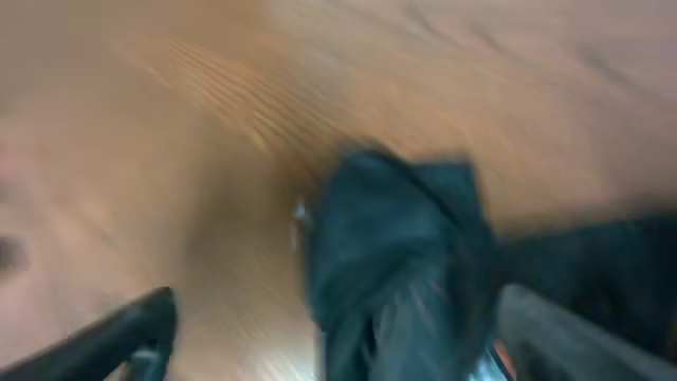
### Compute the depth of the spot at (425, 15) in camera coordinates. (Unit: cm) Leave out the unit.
39.3

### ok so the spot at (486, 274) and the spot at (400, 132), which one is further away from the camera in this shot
spot at (400, 132)

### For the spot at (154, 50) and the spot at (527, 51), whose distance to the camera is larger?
spot at (154, 50)

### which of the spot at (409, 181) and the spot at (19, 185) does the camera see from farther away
spot at (19, 185)

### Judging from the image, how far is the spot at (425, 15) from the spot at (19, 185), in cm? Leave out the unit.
58.3

